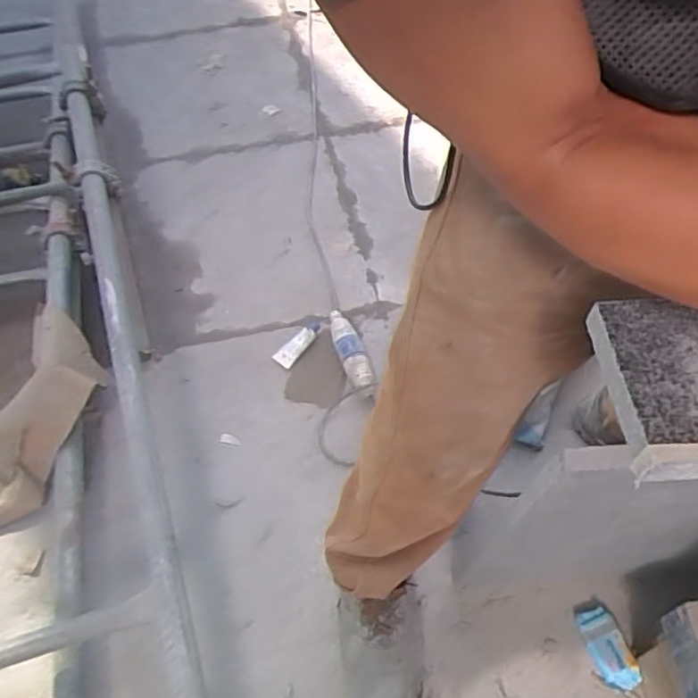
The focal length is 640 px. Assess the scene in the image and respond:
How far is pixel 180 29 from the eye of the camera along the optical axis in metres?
1.741

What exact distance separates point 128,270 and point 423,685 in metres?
0.813

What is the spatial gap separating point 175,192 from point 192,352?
1.234 feet

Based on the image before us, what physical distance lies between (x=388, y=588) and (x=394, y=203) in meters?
0.869

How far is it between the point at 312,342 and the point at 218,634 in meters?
0.535

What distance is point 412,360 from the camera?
0.581 m

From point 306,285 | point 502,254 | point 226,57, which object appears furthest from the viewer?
point 226,57

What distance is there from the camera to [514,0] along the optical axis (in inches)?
9.22

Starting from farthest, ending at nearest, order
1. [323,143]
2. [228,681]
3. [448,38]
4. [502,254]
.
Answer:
[323,143] > [228,681] > [502,254] > [448,38]

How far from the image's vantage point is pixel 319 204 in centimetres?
142.1

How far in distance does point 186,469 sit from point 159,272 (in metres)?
0.413

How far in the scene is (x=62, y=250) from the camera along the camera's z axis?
3.730 feet

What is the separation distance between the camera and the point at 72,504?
1025 mm

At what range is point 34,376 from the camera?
104.3 centimetres

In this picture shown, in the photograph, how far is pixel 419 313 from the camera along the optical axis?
54.8 cm

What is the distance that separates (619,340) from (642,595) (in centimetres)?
77.3

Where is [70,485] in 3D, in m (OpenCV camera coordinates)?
(-0.454, 0.222, 1.046)

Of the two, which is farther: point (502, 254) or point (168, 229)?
point (168, 229)

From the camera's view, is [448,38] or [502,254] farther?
[502,254]

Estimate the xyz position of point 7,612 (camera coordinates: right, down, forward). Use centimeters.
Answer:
(-52.1, 40.2, 97.7)

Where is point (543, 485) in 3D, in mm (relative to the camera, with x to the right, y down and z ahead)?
(153, 107, 504)

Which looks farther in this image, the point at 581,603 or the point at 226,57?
the point at 226,57

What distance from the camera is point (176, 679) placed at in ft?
2.686
